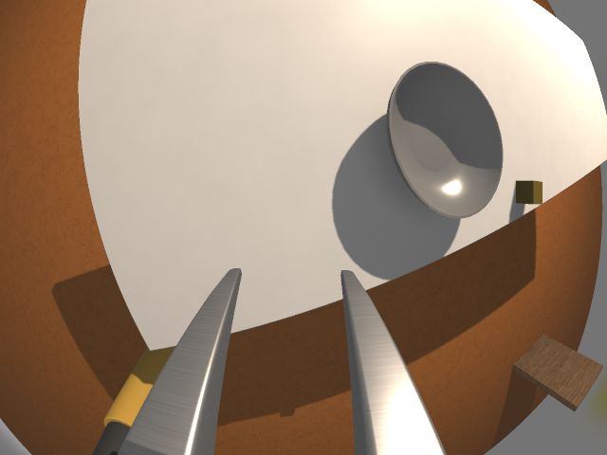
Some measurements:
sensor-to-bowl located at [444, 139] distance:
29.9 centimeters
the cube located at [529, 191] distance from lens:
31.3 centimeters
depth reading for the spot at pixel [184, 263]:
26.4 centimeters
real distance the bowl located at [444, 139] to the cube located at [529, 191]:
21.0 centimeters
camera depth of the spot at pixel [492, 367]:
151.9 centimeters
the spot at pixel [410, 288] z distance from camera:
120.7 centimeters
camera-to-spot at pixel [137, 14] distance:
20.4 centimeters
